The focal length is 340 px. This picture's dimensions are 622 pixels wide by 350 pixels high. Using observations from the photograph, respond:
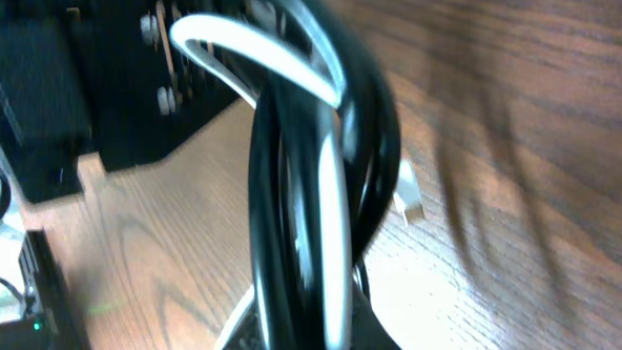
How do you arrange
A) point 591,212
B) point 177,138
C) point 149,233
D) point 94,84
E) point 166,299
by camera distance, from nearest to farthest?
point 94,84 < point 177,138 < point 591,212 < point 166,299 < point 149,233

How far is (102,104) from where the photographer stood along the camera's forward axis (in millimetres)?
89

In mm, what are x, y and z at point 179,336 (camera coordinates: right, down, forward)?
(-116, 142, 294)

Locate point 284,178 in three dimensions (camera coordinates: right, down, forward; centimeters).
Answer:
(-0.6, 0.1, 7.0)

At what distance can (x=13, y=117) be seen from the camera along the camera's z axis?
7.3 centimetres

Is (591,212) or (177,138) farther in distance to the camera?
(591,212)

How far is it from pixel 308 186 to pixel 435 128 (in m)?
0.134

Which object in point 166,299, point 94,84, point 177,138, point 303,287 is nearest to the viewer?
point 303,287

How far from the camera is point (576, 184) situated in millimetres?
143

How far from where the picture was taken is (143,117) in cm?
9.9

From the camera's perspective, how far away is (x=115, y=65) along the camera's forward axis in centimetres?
8.9

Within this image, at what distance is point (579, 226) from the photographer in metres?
0.141

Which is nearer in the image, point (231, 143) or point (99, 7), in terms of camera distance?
point (99, 7)

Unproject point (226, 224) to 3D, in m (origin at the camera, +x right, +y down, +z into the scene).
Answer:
(-0.068, 0.040, 0.272)

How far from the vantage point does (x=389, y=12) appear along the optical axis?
0.670 ft

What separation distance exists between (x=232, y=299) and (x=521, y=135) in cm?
21.8

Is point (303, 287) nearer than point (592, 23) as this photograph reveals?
Yes

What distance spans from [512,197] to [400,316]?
0.082 m

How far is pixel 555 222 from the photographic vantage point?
0.146 metres

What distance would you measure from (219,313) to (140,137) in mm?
206

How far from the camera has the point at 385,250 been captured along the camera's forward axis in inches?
7.48

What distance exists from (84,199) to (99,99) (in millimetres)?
450

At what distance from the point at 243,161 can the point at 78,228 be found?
33.9 cm
